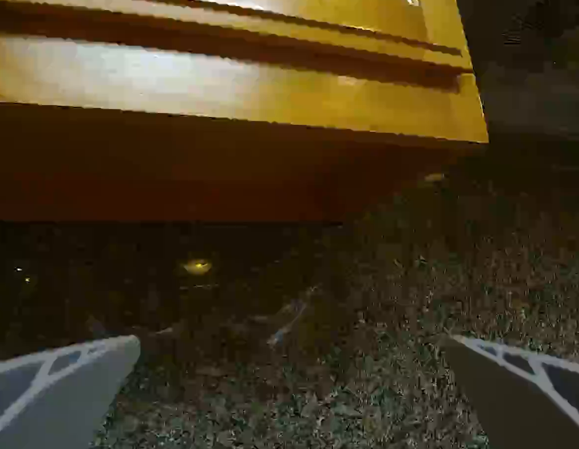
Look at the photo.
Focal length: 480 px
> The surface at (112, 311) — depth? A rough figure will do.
about 521 mm
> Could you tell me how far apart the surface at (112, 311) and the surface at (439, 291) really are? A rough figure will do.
about 449 mm
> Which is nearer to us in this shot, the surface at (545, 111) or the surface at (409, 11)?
the surface at (409, 11)
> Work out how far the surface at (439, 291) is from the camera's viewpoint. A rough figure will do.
about 693 mm
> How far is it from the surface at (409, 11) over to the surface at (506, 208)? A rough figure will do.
about 505 mm
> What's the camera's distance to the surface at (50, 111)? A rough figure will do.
about 284 mm
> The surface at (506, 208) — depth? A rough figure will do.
about 786 mm
